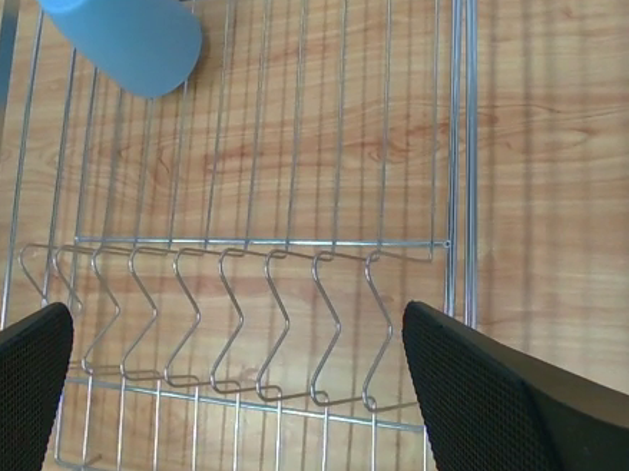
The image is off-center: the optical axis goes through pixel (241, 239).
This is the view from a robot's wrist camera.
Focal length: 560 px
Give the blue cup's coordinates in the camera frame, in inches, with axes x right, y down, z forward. (-3.0, -5.4, 13.2)
